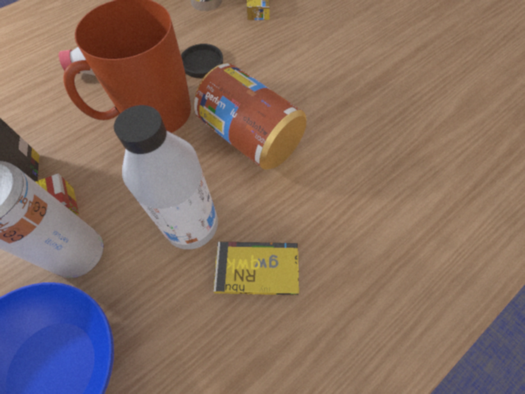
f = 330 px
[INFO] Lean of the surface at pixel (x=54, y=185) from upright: 90°
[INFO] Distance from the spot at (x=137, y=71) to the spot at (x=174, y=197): 149 mm
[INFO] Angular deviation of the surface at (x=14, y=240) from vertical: 0°
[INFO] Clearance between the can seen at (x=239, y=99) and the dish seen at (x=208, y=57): 57 mm
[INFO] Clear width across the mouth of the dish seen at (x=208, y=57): 54 mm
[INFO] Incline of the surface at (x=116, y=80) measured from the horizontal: 89°
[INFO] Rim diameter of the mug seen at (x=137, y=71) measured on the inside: 90 mm
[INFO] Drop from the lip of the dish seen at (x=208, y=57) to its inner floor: 7 mm
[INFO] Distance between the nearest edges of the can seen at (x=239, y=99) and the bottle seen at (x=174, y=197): 60 mm
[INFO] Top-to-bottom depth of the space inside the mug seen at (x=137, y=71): 116 mm
